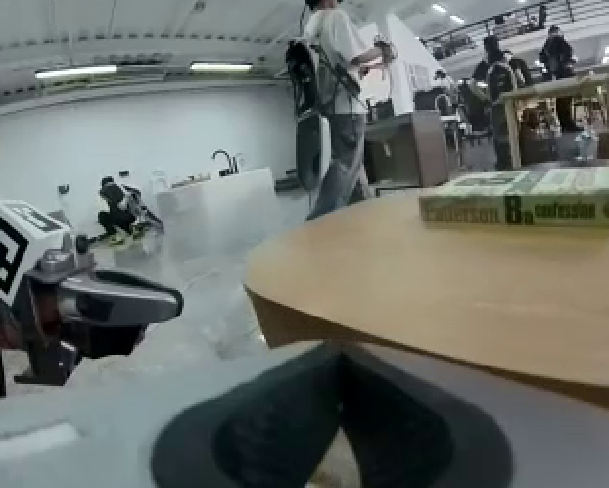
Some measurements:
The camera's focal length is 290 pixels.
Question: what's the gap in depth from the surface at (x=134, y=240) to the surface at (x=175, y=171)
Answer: 3.5 feet

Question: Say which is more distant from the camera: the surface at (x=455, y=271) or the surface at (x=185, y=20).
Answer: The surface at (x=185, y=20)

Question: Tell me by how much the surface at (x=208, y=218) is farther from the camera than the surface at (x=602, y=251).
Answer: 7.1 feet

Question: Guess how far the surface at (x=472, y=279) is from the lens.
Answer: 0.7 feet

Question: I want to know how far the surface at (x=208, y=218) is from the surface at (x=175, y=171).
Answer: 12.3 feet

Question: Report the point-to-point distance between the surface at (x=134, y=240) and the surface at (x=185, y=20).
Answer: 11.0 feet

